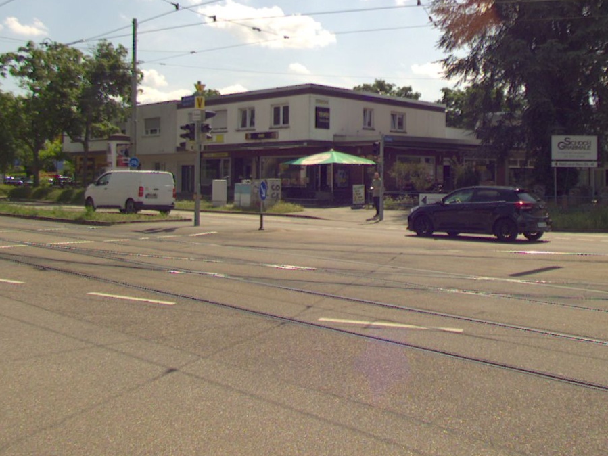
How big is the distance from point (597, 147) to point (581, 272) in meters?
24.8

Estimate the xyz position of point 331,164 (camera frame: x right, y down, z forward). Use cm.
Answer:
(147, -321, 3509)

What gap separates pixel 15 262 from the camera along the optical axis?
1295cm

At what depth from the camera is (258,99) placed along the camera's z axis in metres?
42.6

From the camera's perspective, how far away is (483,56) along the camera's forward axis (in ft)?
122

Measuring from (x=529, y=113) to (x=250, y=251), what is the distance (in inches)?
998

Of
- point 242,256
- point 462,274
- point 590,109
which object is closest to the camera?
point 462,274

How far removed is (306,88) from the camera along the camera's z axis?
129 ft

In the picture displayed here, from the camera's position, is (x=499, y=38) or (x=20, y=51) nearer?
(x=499, y=38)

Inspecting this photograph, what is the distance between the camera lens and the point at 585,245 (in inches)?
677

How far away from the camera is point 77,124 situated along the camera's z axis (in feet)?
149

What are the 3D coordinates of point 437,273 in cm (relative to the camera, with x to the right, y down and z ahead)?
(231, 75, 1162)

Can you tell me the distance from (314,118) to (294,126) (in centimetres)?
141

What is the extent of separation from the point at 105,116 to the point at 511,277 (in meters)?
41.1

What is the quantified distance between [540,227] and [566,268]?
170 inches

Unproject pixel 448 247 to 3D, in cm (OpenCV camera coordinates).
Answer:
(349, 45, 1626)

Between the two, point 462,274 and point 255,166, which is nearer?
point 462,274

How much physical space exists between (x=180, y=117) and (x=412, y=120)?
1660 centimetres

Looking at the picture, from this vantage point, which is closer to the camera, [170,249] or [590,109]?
[170,249]

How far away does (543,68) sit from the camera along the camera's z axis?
30.5 m

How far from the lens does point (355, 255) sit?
48.0 ft

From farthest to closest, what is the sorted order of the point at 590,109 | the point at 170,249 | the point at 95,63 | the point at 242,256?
the point at 95,63 > the point at 590,109 > the point at 170,249 > the point at 242,256

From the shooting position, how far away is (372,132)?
43486 millimetres
